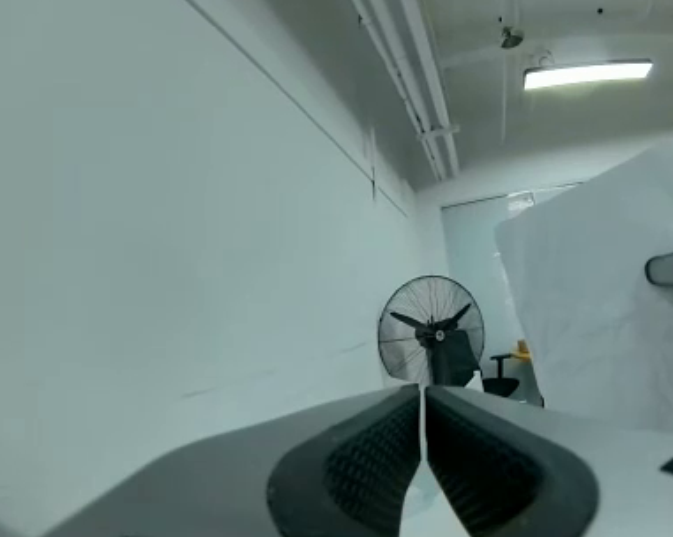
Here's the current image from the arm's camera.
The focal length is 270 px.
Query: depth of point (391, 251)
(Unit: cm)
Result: It's roughly 199.9 cm from the lens.
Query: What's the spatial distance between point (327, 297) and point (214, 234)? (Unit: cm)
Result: That's roughly 57.4 cm.
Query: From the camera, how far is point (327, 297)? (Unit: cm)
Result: Depth: 118.9 cm.
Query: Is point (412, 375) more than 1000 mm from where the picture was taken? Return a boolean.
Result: True
